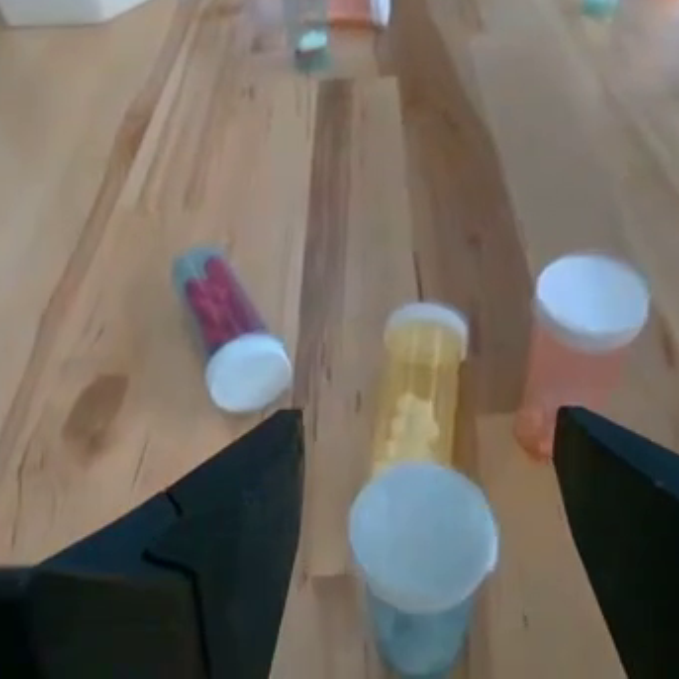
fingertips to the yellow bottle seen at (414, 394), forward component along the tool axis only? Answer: Looking down the gripper's axis, the fingertips are behind the yellow bottle seen at (414, 394) by 8.8 cm.
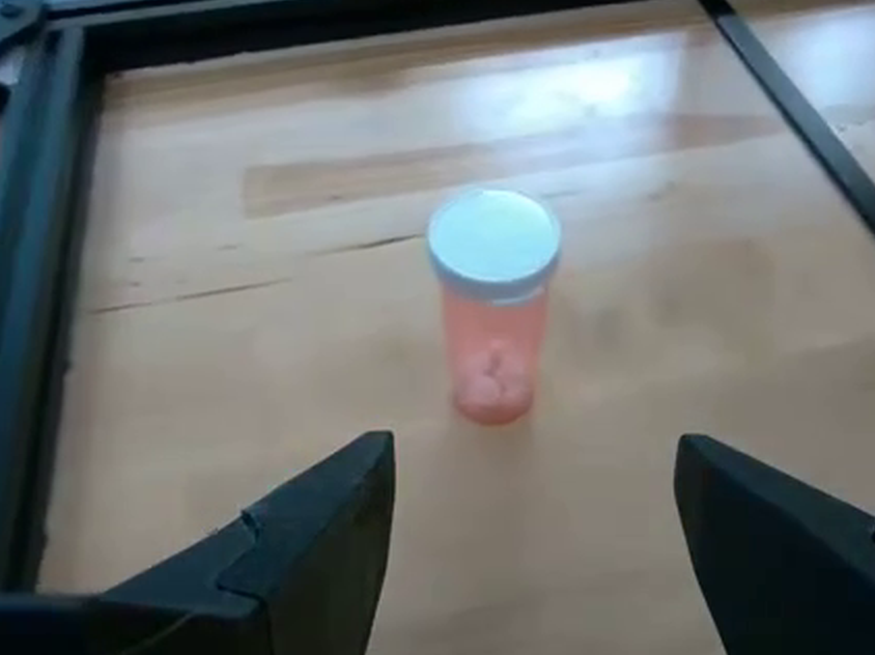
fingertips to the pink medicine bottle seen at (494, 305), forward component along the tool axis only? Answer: Looking down the gripper's axis, the fingertips are behind the pink medicine bottle seen at (494, 305) by 2.8 cm.
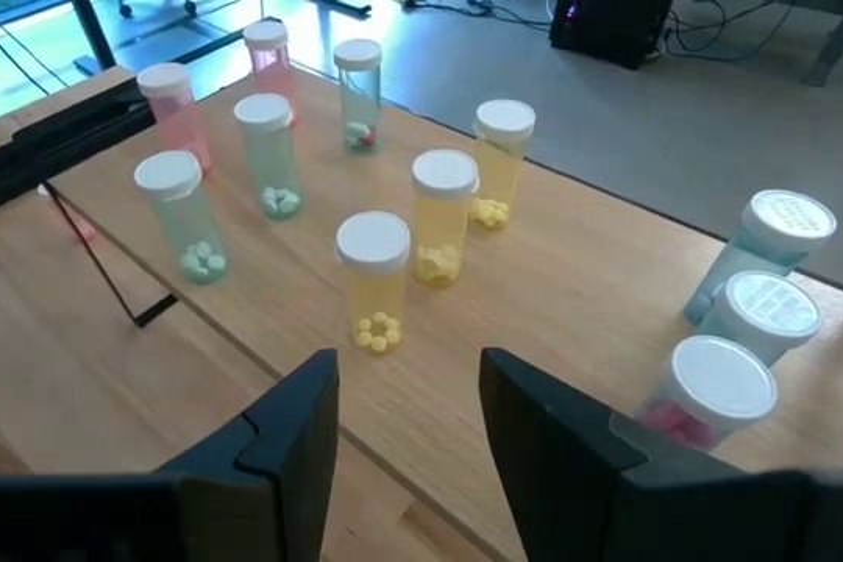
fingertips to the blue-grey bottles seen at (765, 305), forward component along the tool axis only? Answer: Looking down the gripper's axis, the fingertips are behind the blue-grey bottles seen at (765, 305) by 4.5 cm.
